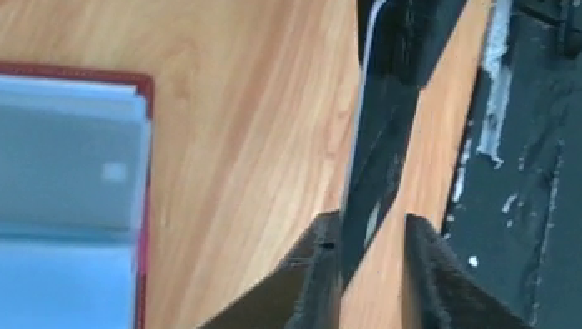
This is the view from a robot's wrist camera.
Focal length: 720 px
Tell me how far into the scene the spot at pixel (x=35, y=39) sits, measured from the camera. 14.7 inches
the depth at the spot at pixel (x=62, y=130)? 14.0 inches
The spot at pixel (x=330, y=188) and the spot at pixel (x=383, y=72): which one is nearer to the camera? the spot at pixel (x=383, y=72)
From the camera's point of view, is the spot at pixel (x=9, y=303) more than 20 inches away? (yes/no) no
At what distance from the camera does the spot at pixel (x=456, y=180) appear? 16.3 inches
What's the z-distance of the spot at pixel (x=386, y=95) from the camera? 5.8 inches
